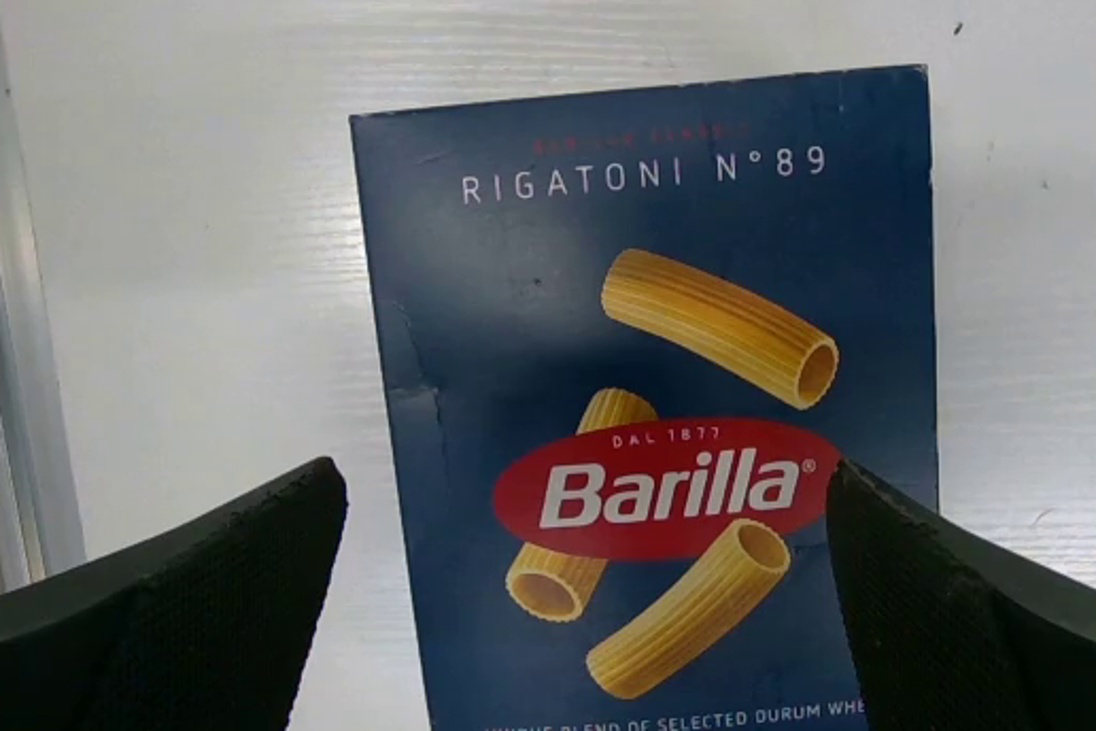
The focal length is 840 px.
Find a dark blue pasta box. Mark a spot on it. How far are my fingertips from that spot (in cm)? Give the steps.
Where the fingertips would meet: pixel (579, 471), depth ≈ 14.9 cm
Dark blue pasta box: pixel (653, 300), depth ≈ 20.1 cm
Ahead = object depth - fingertip depth = 20.1 - 14.9 = 5.2 cm
Right of the fingertips ≈ 1.5 cm
Down from the fingertips ≈ -3.5 cm
Total distance = √(ahead² + right² + down²) = √(5.2² + 1.5² + (-3.5)²) = 6.4 cm
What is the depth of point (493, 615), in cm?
21.3
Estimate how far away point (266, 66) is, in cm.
26.4
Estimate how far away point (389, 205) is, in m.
0.198
